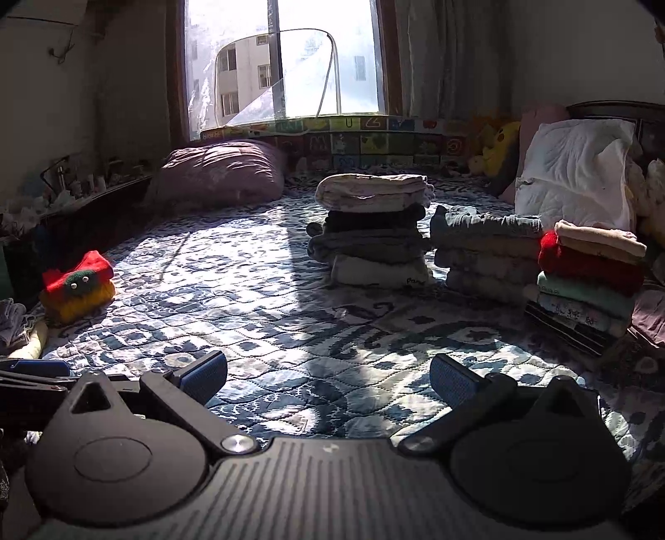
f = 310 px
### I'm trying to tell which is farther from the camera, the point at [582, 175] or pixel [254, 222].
pixel [254, 222]

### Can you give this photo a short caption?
Laundry piles in a sunny bedroom

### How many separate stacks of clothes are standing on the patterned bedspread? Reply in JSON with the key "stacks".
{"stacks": 3}

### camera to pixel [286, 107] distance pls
~67.2 in

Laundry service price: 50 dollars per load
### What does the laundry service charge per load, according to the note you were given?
50 dollars

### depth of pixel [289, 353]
~18.1 in

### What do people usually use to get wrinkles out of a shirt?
An iron

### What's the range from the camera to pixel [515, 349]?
~16.2 in

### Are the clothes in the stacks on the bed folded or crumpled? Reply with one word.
Folded

